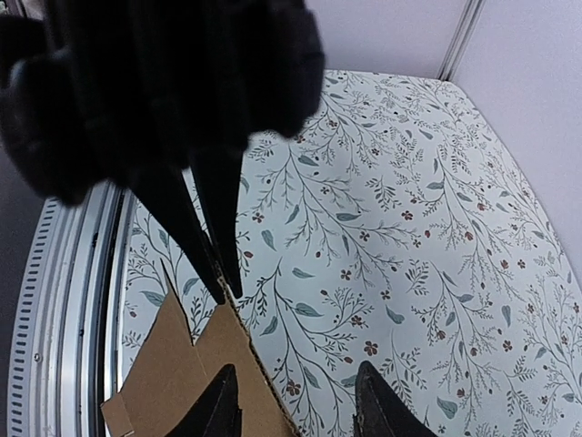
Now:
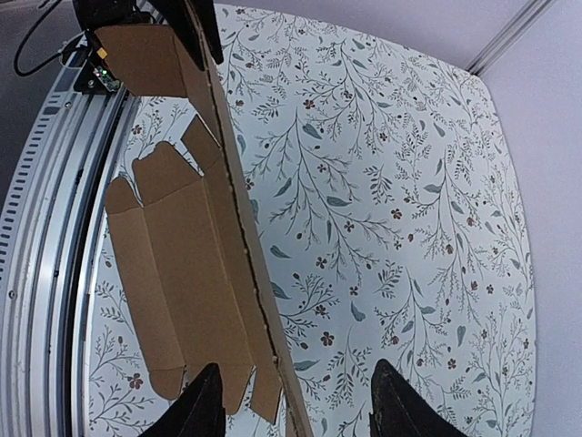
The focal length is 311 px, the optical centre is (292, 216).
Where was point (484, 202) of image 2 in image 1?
[489, 186]
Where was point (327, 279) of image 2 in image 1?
[356, 289]
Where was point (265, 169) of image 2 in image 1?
[272, 202]
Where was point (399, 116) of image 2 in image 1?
[386, 131]
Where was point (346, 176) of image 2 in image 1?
[349, 192]
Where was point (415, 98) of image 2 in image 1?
[395, 113]
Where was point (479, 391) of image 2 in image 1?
[545, 367]
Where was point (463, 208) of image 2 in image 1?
[470, 196]
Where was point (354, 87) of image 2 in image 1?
[337, 116]
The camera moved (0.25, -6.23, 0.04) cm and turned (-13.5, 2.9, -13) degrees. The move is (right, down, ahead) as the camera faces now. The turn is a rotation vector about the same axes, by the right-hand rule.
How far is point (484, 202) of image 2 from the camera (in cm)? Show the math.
Match in image 1: (489, 186)
Lens distortion: too large to triangulate
Depth by eye ≈ 47.9 cm
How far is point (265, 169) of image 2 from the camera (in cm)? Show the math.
Match in image 1: (272, 202)
Lens distortion: small
Corrected for the turn = (272, 202) rotated by (13.5, -2.9, 13) degrees = (267, 121)
Parallax in y = 121 − 169 = -48 px
Pixels from centre = 121 − 216 = -95 px
Depth = (focal length × move down − pixels from centre × move ahead) ÷ parallax = (311 × (-6.23) − (-95) × 0.04) ÷ (-48) = (-1937.53 − (-3.8)) ÷ (-48) = -1933.73 ÷ (-48) = 40.3 cm
